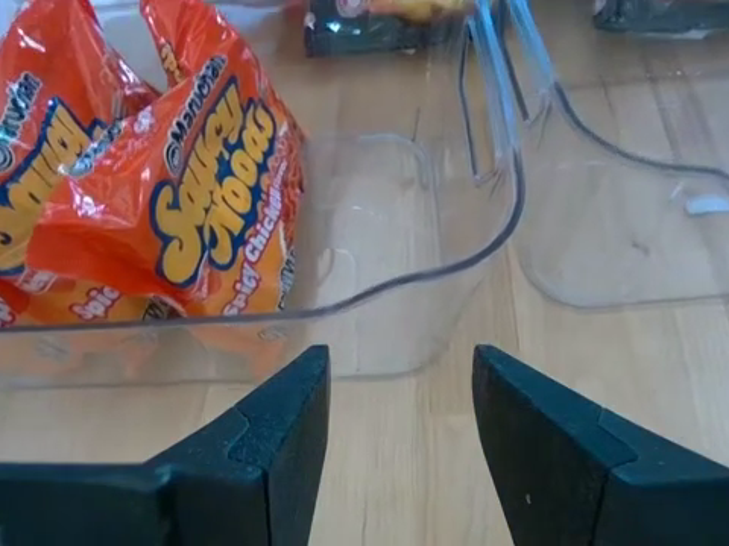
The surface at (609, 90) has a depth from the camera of 30.4 centimeters.
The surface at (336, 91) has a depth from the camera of 31.9 centimeters.
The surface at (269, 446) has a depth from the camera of 6.2 centimeters.
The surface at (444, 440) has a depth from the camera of 20.6 centimeters.
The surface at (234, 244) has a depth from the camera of 19.9 centimeters.
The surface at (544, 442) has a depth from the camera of 7.3 centimeters.
